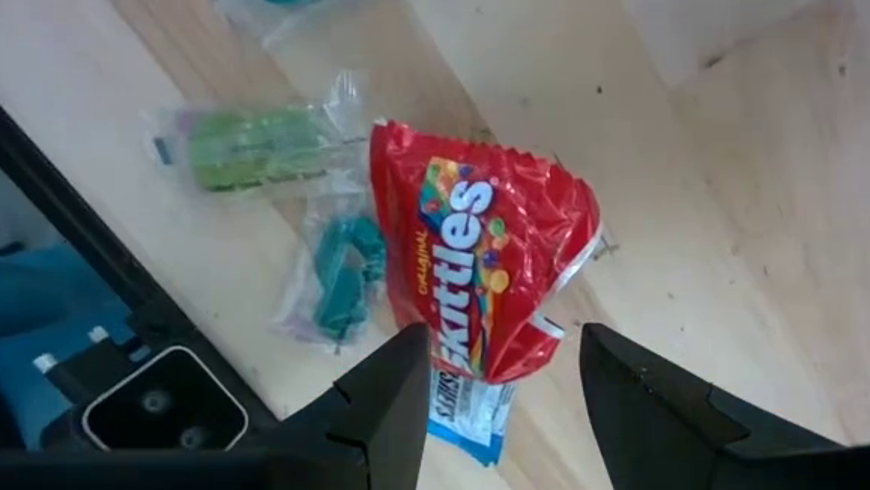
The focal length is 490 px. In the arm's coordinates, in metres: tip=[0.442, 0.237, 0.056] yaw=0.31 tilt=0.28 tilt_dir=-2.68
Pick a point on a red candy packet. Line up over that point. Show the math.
Red candy packet: pixel (483, 271)
Spot straight below the gripper: (531, 319)
Offset right in the image ≈ -0.012 m
Offset up in the image ≈ 0.011 m
Image right, in the arm's axes = (cos(yaw), sin(yaw)) = (cos(0.31), sin(0.31)) = (0.952, 0.305)
Image up, in the arm's axes = (-sin(yaw), cos(yaw)) = (-0.305, 0.952)
Move = offset right × image right + offset up × image up = -0.012 × (0.952, 0.305) + 0.011 × (-0.305, 0.952) = (-0.015, 0.007) m
Target = tip + move = (0.442, 0.237) + (-0.015, 0.007) = (0.427, 0.244) m
Length of the move = √((-0.015)² + 0.007²) = 0.017 m
Lined up to begin with (within 0.02 m)? 0.017 < 0.02, so yes
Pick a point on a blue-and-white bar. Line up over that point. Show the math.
Blue-and-white bar: pixel (468, 418)
Spot straight below the gripper: (531, 319)
Offset right in the image ≈ -0.021 m
Offset up in the image ≈ -0.048 m
Image right, in the arm's axes = (cos(yaw), sin(yaw)) = (cos(0.31), sin(0.31)) = (0.952, 0.305)
Image up, in the arm's axes = (-sin(yaw), cos(yaw)) = (-0.305, 0.952)
Move = offset right × image right + offset up × image up = -0.021 × (0.952, 0.305) + (-0.048) × (-0.305, 0.952) = (-0.005, -0.052) m
Target = tip + move = (0.442, 0.237) + (-0.005, -0.052) = (0.437, 0.185) m
Length of the move = √((-0.005)² + (-0.052)²) = 0.052 m
Lined up to begin with (within 0.02 m)? 0.052 ≥ 0.02, so no
